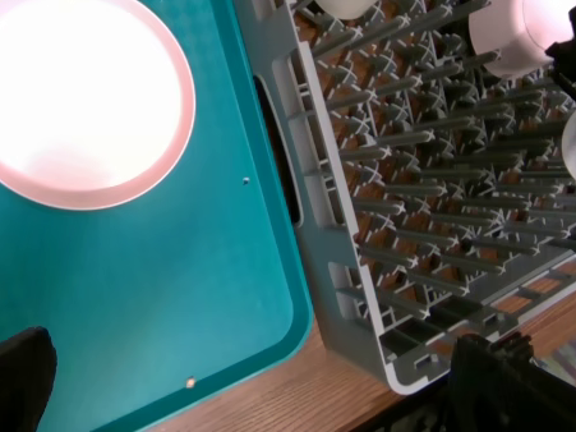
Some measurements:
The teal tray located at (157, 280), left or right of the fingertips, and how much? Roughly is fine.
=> Left 9 cm
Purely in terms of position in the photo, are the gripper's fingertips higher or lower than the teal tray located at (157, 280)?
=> Lower
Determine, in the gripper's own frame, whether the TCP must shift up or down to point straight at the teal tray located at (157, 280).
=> Down
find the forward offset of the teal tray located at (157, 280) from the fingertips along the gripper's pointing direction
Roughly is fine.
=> 24 cm
